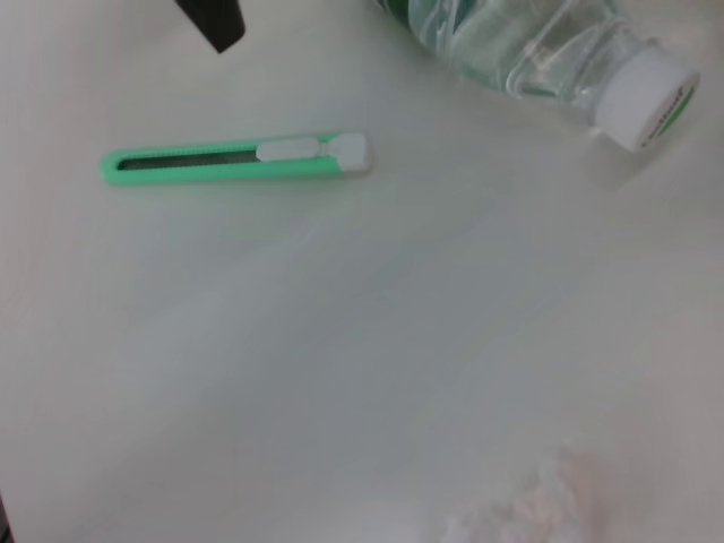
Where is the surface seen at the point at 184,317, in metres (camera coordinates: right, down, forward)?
(-0.077, 0.018, 0.284)

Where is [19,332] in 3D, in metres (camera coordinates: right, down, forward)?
(-0.153, 0.026, 0.303)

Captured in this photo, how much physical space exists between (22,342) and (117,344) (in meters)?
0.047

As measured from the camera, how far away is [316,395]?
0.847 ft

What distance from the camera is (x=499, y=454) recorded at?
0.770 ft

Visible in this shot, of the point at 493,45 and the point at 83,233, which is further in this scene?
the point at 83,233

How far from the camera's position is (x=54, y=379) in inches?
11.45

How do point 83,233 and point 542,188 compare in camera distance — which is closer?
point 542,188

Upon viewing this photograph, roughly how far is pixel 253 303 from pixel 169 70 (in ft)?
0.426

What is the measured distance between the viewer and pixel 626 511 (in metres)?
0.219

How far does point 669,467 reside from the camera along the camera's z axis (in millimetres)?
220

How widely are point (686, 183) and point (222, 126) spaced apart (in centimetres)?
19.3

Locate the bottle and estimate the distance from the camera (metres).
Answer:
(532, 51), 0.241 metres

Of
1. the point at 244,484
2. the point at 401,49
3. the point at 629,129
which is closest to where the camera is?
the point at 629,129

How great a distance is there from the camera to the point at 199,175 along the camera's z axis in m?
0.298

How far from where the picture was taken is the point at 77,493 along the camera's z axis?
0.272 m

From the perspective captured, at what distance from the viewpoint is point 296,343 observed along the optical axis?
26.7 cm

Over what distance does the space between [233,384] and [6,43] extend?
23.6cm
